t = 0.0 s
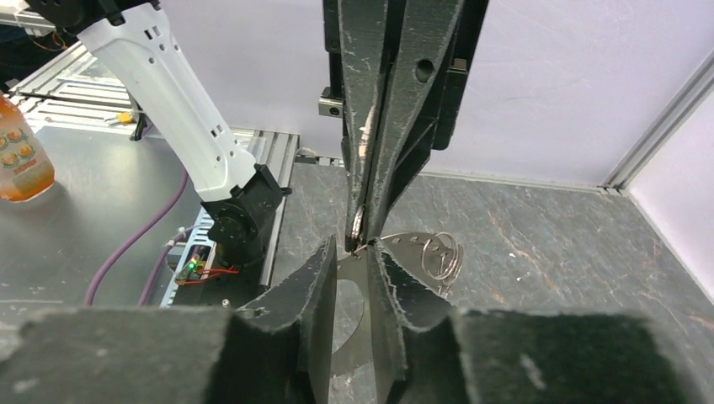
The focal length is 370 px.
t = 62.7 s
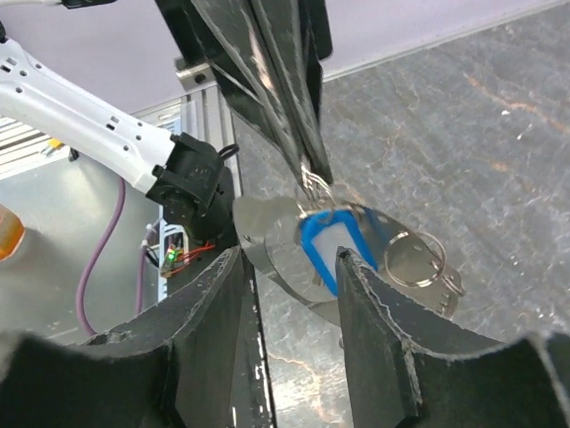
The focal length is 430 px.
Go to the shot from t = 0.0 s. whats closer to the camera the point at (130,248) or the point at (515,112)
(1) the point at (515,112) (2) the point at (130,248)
2
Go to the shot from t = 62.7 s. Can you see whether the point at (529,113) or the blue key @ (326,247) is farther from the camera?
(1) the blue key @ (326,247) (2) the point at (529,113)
2
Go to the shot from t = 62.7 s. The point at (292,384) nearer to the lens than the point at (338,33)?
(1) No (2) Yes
2
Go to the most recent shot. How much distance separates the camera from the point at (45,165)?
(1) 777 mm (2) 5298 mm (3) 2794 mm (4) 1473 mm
1
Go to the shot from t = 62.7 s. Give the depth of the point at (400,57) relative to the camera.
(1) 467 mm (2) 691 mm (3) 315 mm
2
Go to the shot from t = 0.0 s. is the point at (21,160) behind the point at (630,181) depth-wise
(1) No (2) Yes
1
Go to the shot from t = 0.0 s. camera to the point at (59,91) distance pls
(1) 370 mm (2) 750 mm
2
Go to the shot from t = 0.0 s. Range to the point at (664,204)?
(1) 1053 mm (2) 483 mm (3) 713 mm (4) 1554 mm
3
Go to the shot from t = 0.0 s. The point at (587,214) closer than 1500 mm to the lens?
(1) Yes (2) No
1
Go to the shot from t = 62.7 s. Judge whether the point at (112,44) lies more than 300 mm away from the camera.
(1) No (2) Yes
2
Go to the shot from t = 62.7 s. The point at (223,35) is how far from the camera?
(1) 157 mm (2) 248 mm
1
